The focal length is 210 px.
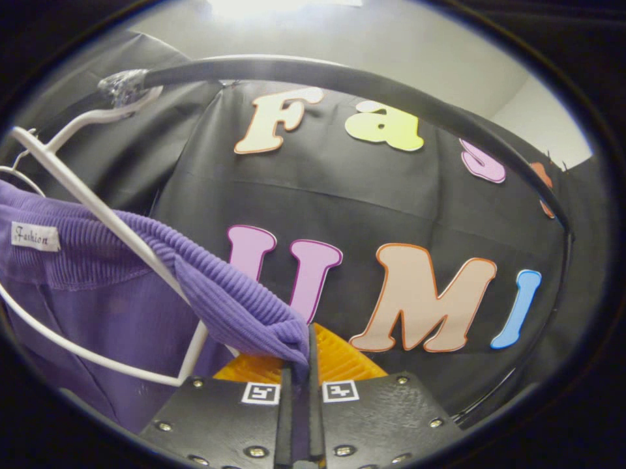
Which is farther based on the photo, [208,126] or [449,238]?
[208,126]

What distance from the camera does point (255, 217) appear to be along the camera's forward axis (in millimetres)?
505

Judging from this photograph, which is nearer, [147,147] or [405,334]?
[405,334]

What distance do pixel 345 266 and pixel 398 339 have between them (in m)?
0.24

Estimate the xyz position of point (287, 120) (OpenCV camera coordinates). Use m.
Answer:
(-0.076, -0.425, 0.582)

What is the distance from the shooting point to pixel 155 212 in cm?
53.0

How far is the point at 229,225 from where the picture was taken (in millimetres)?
512

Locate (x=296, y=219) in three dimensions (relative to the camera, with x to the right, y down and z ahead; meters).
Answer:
(-0.039, -0.041, 0.486)

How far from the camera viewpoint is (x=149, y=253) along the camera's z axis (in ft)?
0.28

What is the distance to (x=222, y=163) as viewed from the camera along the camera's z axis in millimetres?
572

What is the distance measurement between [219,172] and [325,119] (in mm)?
380

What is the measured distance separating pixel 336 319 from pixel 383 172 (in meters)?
0.41

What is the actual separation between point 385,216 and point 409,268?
0.14 meters

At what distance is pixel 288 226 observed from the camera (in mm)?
485

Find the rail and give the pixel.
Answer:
(375, 85)

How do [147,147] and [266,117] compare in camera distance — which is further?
[266,117]

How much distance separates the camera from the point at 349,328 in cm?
41.3

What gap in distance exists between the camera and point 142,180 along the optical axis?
1.479 ft
